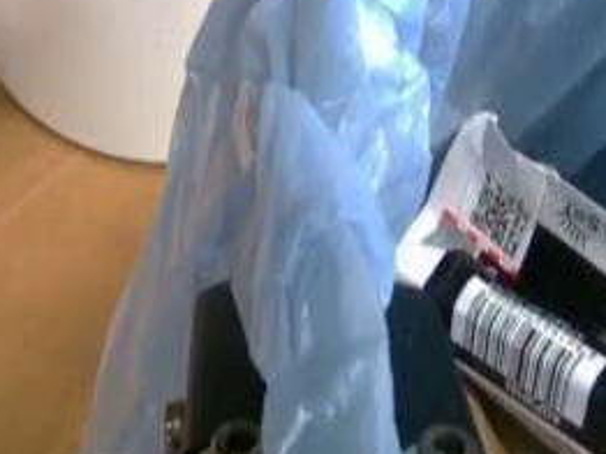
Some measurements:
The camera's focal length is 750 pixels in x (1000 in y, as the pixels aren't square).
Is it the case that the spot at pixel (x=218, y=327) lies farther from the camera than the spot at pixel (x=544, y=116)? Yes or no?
no

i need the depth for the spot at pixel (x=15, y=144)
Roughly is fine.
22 inches

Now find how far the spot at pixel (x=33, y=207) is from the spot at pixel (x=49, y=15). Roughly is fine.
4 inches

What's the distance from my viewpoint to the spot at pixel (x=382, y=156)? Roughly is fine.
4 inches

